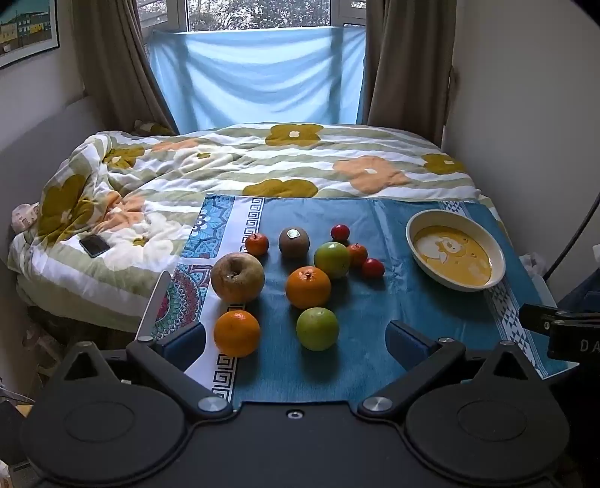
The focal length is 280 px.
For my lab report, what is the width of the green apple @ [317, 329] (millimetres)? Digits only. 53
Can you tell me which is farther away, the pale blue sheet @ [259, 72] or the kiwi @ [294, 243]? pale blue sheet
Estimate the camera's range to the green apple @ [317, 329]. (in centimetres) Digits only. 32.1
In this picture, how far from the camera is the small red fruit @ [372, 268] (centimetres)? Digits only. 41.6
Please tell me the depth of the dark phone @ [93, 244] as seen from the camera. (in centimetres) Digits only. 76.6
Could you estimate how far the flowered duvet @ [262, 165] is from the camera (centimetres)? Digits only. 109.1
